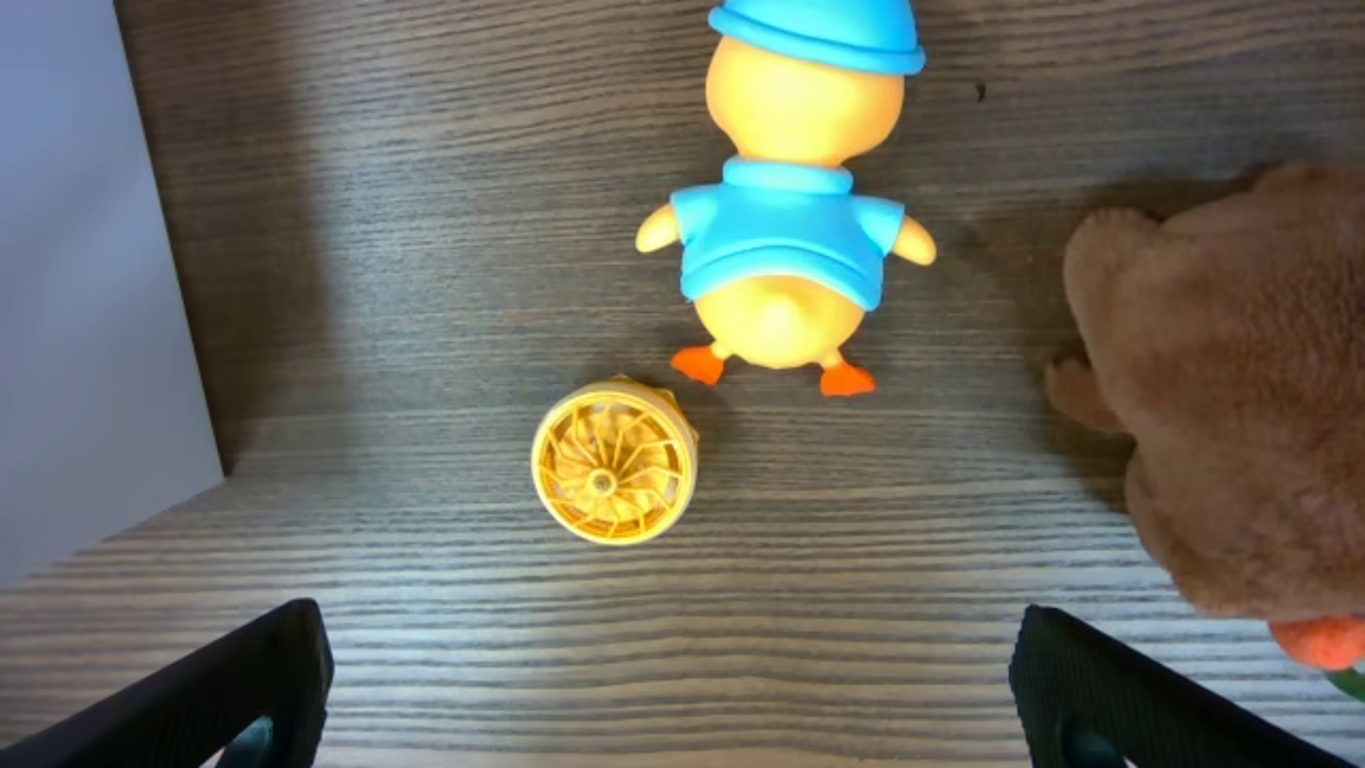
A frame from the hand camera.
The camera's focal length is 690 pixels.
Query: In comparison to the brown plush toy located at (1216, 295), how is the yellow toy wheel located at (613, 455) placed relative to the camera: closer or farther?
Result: farther
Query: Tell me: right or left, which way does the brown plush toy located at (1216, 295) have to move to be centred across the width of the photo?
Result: left
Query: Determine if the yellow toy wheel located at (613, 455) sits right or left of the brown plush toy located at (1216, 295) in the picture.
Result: left
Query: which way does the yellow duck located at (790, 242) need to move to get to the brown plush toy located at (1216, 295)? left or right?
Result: right
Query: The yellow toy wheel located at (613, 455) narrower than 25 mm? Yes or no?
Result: no
